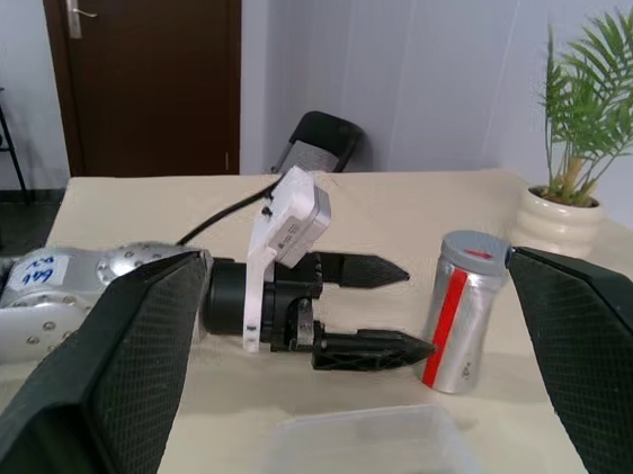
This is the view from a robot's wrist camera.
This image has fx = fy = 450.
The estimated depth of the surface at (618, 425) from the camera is 6.5 cm.
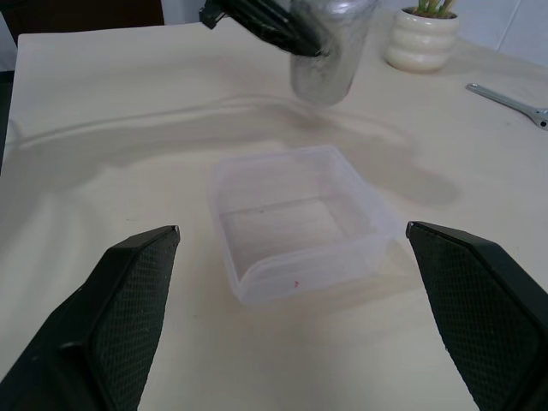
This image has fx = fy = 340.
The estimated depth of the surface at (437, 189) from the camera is 30.3 cm.
